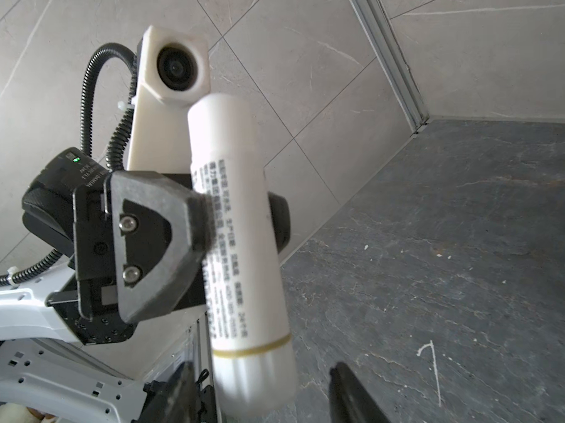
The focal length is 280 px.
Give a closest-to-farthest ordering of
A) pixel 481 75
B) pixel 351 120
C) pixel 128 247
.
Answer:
1. pixel 128 247
2. pixel 481 75
3. pixel 351 120

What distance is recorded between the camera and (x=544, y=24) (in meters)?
0.426

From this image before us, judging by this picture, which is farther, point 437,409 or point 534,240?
point 534,240

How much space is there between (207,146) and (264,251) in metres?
0.035

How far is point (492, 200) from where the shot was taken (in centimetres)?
44.7

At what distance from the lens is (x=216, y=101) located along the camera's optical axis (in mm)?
89

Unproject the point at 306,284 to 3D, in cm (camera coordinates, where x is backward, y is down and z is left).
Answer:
(-57.7, 14.1, -4.5)

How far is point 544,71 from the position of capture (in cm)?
46.5

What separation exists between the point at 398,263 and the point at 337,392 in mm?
428

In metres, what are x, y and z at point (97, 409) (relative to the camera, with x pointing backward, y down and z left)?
(-0.351, 0.247, 0.245)

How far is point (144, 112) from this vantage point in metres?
0.151

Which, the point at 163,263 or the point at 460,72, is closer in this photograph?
the point at 163,263

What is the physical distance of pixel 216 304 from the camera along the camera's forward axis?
3.18 inches

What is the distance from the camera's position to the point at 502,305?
34.6cm

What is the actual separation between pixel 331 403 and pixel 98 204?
13.9 cm

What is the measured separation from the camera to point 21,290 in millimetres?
248

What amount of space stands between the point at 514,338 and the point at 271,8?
2.143 ft

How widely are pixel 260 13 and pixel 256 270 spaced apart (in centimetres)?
64.8

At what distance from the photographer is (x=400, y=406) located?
33.6 centimetres

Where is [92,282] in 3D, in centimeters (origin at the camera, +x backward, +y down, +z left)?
(-13.6, 3.4, 9.7)

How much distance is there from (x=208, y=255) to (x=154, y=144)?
4.10 inches

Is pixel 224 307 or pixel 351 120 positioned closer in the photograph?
pixel 224 307

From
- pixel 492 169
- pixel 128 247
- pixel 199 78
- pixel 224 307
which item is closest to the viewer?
pixel 224 307
